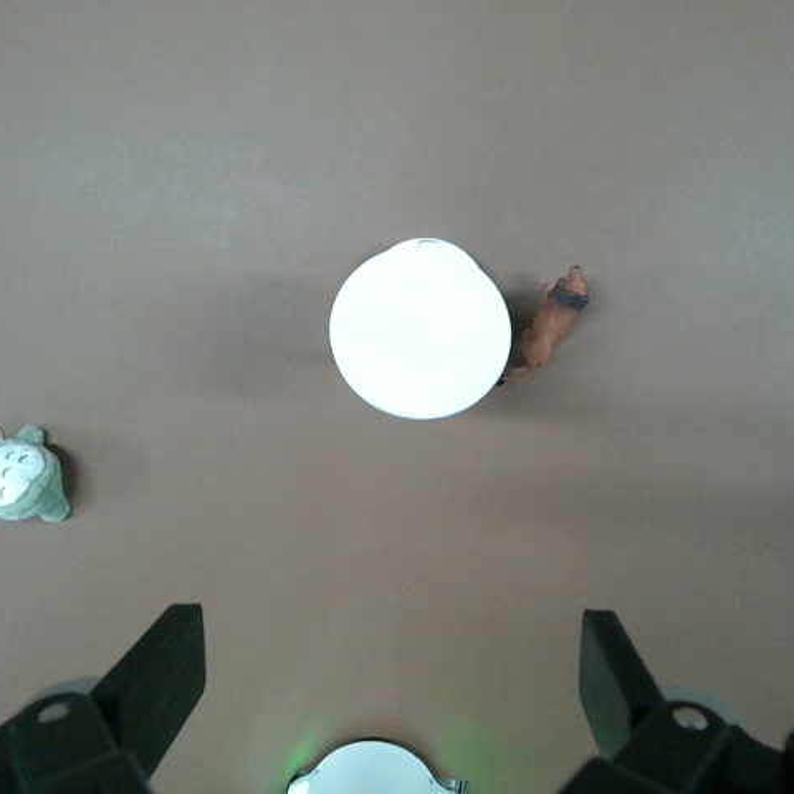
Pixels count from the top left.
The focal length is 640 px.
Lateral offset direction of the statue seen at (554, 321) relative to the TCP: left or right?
right
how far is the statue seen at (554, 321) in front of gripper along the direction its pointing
41.3 centimeters
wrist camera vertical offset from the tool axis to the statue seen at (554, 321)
up by 9.9 centimeters
